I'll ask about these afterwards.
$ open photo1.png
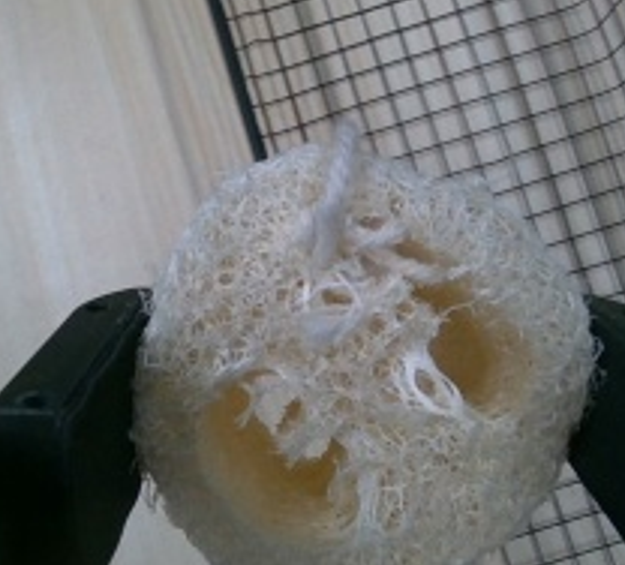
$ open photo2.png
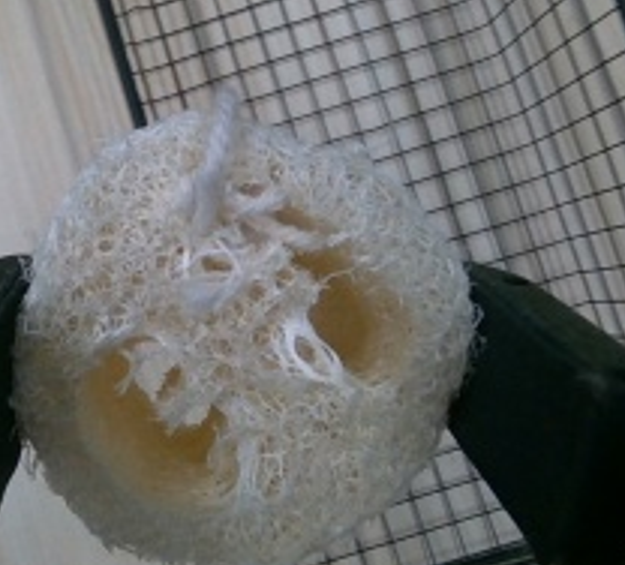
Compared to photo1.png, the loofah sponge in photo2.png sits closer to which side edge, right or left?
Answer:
Left
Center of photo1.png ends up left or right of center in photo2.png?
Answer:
Left
